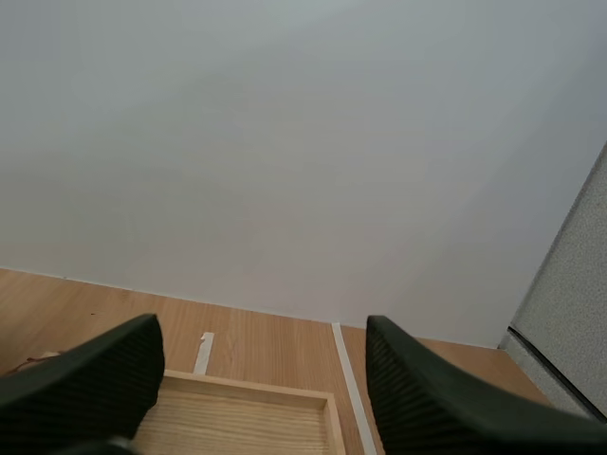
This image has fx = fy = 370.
Query: From where this photo was taken, how far away is the spot at pixel [482, 176] (millimetres)?
Result: 451
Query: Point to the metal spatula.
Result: Metal spatula not found
Query: Give me the depth of the tray seen at [248, 417]. Use millimetres.
Result: 322
